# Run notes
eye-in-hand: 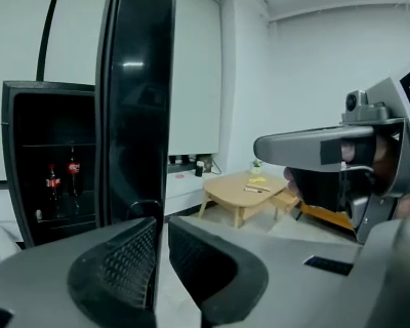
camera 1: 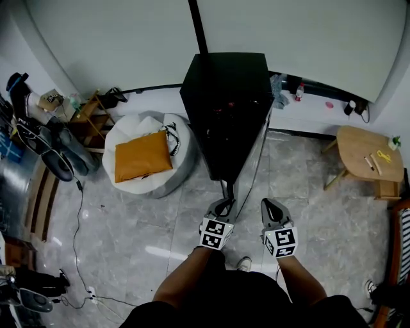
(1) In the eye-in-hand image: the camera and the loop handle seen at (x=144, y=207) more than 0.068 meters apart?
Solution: Yes
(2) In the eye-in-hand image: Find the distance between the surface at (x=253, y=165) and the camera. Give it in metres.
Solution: Approx. 1.77 meters
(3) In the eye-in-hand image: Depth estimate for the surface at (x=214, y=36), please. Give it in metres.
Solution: Approx. 1.50 meters
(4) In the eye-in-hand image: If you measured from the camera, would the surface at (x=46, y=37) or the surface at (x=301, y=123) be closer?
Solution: The surface at (x=46, y=37)
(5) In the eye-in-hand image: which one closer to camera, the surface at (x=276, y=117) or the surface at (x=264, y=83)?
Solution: The surface at (x=264, y=83)
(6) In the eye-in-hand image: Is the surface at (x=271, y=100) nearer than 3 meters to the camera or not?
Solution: Yes
